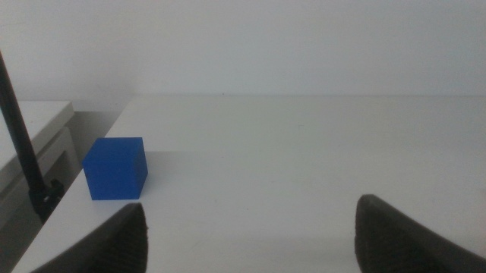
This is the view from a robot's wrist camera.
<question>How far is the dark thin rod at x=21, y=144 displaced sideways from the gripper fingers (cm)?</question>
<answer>29 centimetres left</answer>
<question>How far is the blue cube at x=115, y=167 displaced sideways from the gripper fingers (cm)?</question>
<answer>14 centimetres left</answer>
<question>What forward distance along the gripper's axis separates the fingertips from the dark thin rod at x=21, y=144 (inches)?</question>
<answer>12 inches</answer>
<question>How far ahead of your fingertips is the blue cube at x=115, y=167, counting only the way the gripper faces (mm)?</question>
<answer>228 millimetres</answer>
